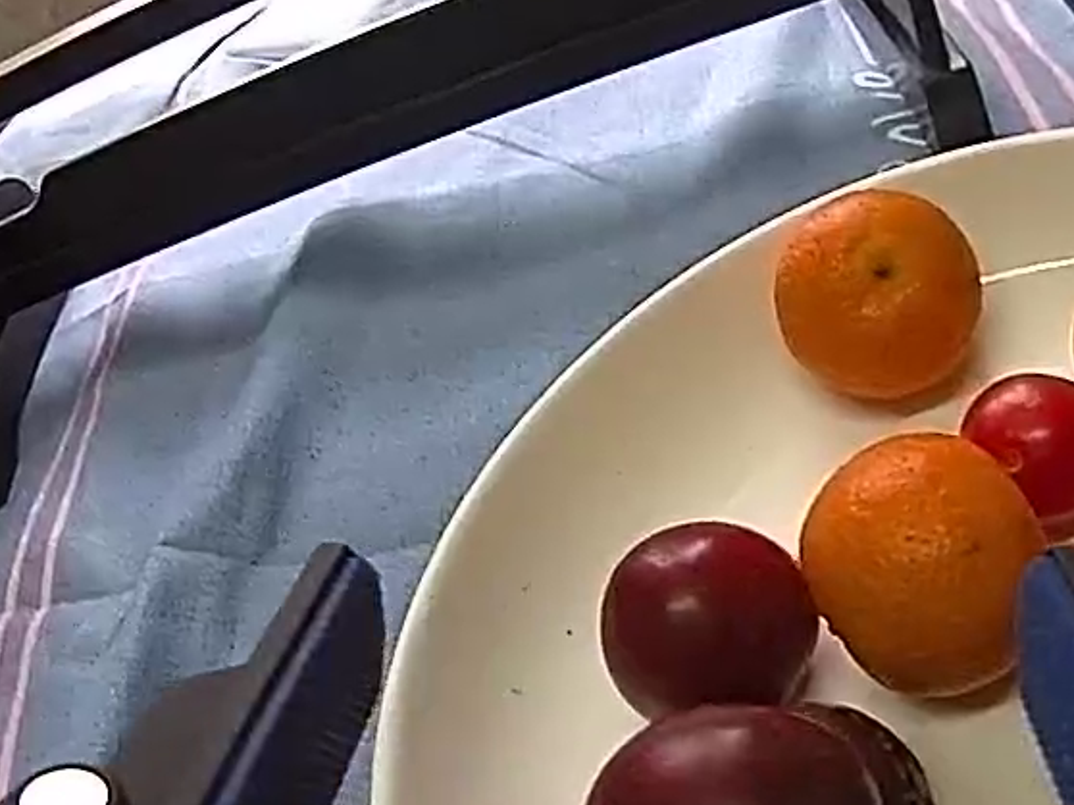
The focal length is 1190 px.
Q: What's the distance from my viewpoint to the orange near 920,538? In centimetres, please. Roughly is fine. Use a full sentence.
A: From where the picture was taken, the orange near 920,538 is about 18 centimetres away.
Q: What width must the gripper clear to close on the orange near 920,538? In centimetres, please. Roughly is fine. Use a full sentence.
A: The orange near 920,538 has a width of 4 centimetres.
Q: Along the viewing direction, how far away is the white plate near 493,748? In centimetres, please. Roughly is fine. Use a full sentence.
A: The white plate near 493,748 is at a depth of 20 centimetres.
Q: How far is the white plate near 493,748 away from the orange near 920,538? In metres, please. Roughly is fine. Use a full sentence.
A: The 3D distance between the white plate near 493,748 and the orange near 920,538 comes to 0.09 metres.
